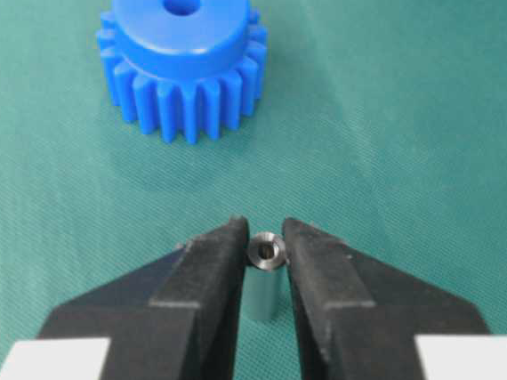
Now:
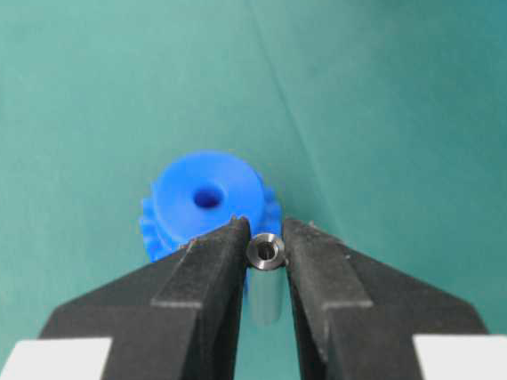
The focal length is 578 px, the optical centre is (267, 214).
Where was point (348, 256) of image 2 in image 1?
on the gripper
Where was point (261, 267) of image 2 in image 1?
moved
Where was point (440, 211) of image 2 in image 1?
[438, 58]
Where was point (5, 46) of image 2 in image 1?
out of view
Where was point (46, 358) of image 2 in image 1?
on the gripper
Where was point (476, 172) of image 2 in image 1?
[478, 22]
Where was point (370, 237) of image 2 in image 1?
[358, 80]
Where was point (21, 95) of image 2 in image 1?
out of view
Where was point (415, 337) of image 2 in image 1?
on the gripper
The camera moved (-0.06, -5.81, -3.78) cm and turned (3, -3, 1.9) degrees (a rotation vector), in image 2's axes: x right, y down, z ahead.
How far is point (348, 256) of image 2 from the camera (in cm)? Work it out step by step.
Same point in image 1: it moves with the camera, so can't triangulate
Depth by eye ≈ 11.6 cm
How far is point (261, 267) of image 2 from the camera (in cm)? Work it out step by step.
Same point in image 1: it moved, so can't triangulate
Depth by eye ≈ 13.6 cm
